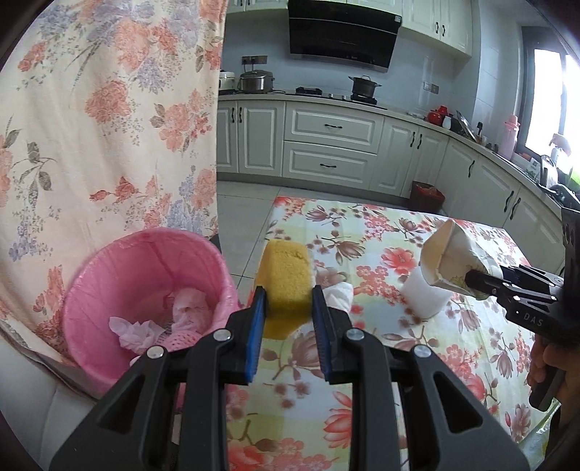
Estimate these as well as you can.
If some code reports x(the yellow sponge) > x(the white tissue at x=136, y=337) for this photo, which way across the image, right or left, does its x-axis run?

right

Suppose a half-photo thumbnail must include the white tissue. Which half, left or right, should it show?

left

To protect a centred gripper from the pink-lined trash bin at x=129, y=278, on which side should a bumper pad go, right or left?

left

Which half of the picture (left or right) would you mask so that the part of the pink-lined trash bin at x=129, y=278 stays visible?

right

